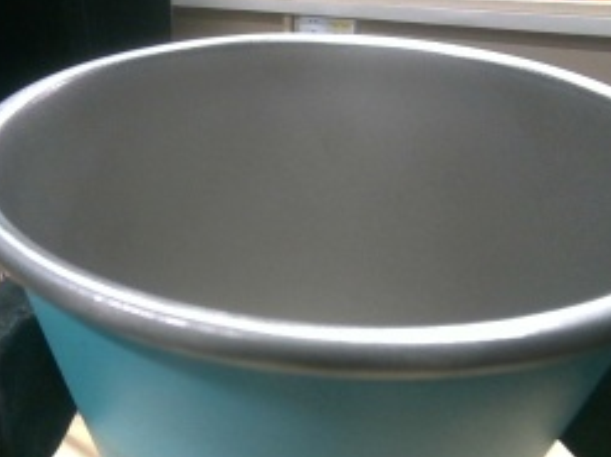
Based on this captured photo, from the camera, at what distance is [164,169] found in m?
0.115

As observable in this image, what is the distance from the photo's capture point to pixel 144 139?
0.107 metres

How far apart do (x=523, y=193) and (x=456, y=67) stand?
2.8 cm

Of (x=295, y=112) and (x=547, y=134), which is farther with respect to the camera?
(x=295, y=112)

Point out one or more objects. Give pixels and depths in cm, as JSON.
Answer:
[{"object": "cup", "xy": [322, 433], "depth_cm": 4.7}]

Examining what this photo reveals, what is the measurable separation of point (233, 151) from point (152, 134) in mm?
25

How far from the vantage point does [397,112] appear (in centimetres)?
12.3

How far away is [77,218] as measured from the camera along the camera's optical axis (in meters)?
0.089

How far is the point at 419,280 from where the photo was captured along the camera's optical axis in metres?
0.131

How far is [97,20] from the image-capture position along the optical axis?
1.152 m

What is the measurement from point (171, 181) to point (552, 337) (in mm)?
92

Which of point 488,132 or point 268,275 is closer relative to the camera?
point 488,132

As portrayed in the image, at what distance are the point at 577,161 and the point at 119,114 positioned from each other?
0.078m

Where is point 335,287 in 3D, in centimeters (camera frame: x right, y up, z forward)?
(0.8, -1.6, 14.8)

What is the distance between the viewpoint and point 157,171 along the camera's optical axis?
11.3 cm

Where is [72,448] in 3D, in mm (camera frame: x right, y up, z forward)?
(-123, -117, 271)

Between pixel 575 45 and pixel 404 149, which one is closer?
pixel 404 149

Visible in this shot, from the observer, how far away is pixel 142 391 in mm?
50
